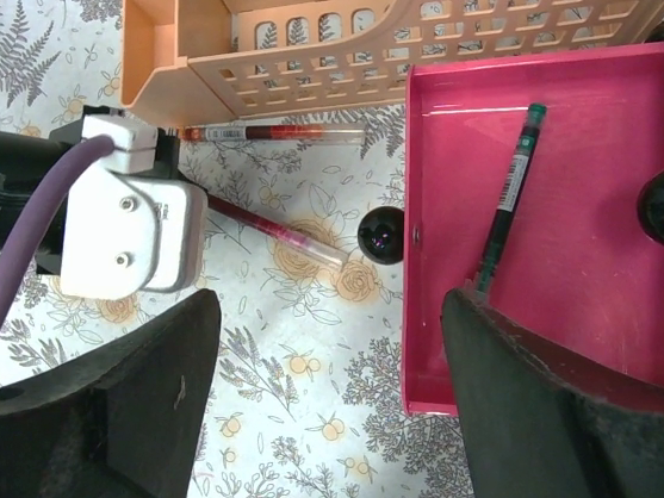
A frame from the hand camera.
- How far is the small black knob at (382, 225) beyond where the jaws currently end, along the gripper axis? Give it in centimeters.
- Around 9.1 cm forward.
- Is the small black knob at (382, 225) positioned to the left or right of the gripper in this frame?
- Right for the small black knob at (382, 225).
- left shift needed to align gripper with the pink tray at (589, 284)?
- No.
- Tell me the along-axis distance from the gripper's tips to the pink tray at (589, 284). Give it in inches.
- About 2.5 in along the axis.
